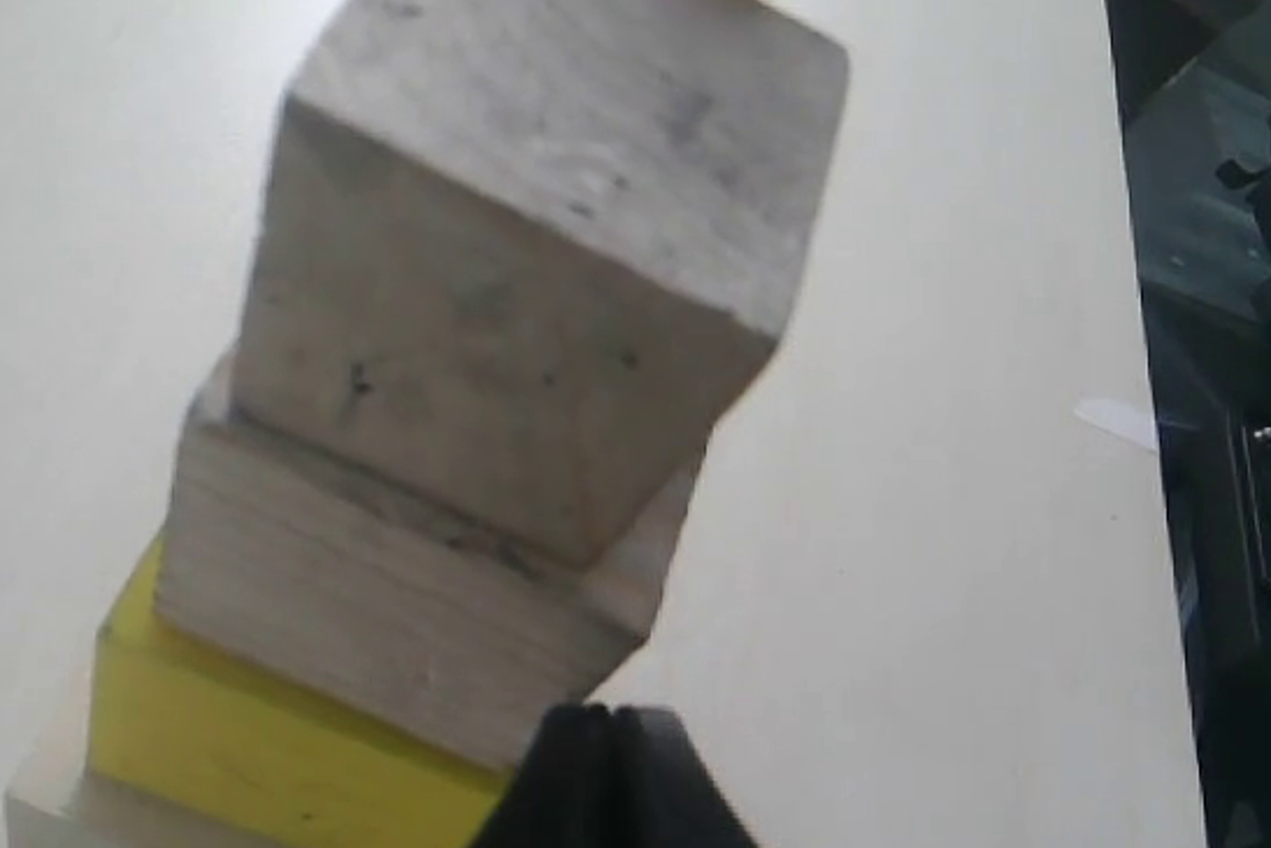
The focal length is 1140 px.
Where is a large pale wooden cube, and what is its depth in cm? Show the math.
Location: (544, 191)
Endpoints: (272, 178), (787, 311)
Apparent size = √((787 - 272)² + (311 - 178)²) = 532 px
Actual size ≈ 3.9 cm
Depth = focal length × actual size / apparent size = 1140 × 3.9 / 532 = 8.4 cm
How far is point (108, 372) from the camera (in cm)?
31.0
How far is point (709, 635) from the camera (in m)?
0.347
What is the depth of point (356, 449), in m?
0.107
